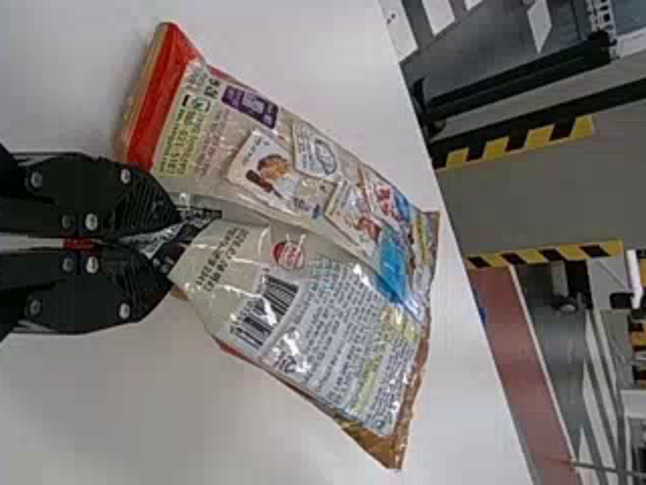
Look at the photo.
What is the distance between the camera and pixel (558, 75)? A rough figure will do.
181 centimeters
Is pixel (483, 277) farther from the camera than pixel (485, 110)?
Yes
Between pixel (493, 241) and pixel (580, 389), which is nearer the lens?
Pixel (493, 241)
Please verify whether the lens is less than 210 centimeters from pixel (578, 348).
No
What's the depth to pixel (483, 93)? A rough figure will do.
200 centimeters
